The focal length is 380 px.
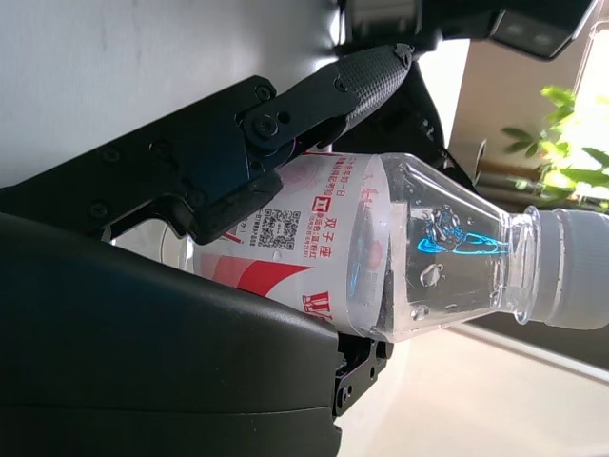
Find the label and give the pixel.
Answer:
[294,238]

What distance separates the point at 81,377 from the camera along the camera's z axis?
49 millimetres

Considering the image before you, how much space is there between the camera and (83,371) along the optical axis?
1.94 inches

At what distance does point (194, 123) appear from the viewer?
0.077 m

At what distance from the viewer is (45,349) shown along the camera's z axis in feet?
0.153

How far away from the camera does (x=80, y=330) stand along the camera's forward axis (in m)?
0.049

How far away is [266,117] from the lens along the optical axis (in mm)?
82

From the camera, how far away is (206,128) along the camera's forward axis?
7.8 cm
